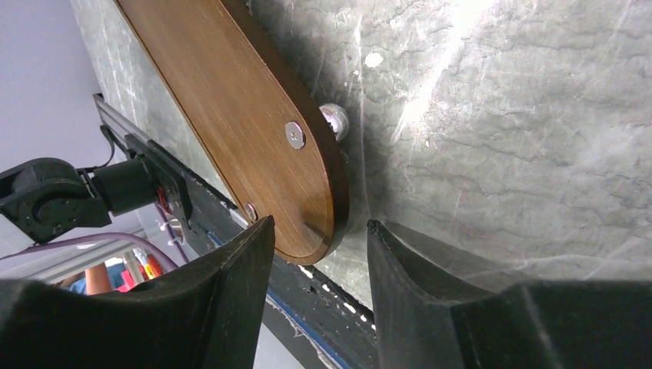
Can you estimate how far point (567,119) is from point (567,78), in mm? 11 millimeters
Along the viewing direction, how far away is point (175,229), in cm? 48.2 centimeters
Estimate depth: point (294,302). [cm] 26.4 centimeters
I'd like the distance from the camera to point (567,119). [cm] 8.8 centimeters
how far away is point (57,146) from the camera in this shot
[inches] 23.7 inches
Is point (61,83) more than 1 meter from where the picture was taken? nope
